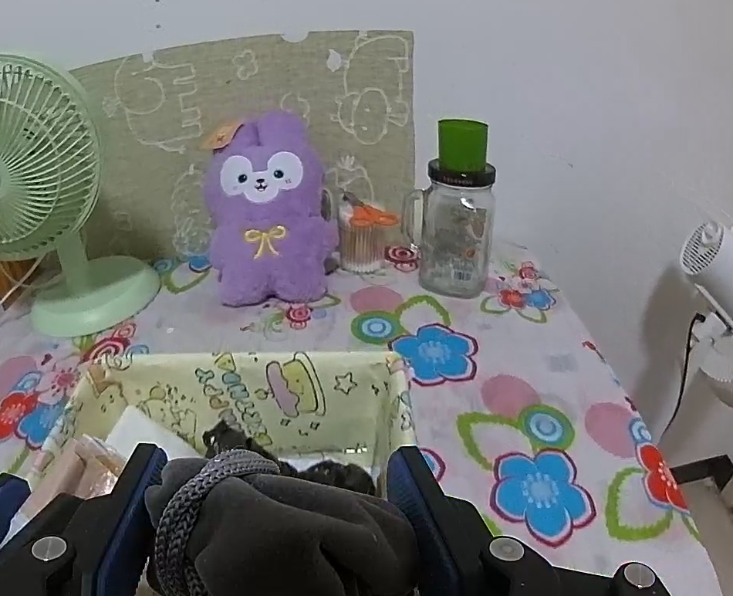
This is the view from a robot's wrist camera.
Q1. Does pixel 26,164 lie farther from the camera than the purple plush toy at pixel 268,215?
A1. Nope.

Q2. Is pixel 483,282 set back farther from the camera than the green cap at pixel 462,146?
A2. Yep.

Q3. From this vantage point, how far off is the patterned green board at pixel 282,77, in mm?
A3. 522 millimeters.

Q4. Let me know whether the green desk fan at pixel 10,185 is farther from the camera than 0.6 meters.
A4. Nope.

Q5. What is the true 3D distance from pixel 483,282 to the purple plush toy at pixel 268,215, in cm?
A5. 24.2 centimeters.

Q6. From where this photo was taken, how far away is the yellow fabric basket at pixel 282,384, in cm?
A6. 27.8 centimeters.

